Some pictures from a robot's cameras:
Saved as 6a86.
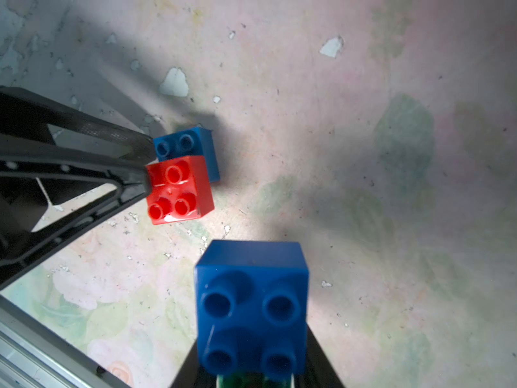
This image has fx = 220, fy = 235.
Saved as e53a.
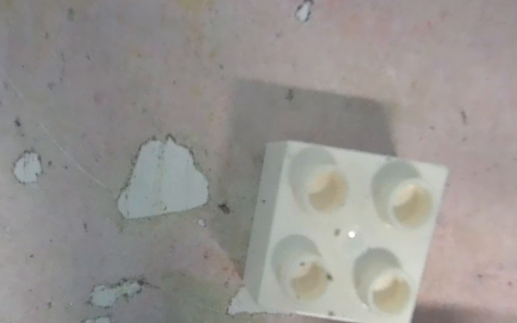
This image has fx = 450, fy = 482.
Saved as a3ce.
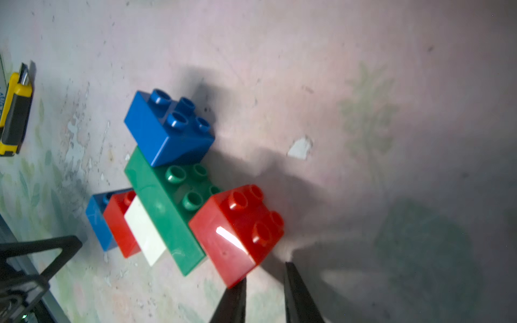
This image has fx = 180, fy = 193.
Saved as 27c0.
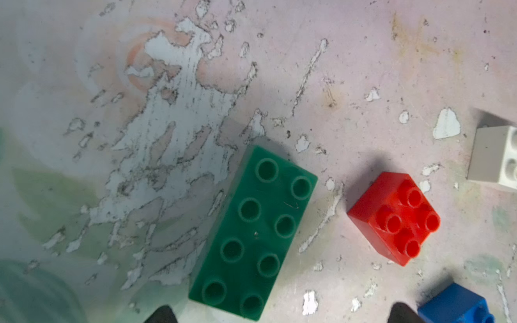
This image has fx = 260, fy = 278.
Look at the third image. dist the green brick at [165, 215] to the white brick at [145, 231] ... 1.0 in
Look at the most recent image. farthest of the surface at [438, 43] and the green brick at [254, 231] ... the surface at [438, 43]
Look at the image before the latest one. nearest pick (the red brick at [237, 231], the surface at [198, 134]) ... the red brick at [237, 231]
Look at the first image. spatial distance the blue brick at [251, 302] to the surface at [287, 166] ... 3.7 in
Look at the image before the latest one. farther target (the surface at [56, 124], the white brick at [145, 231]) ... the surface at [56, 124]
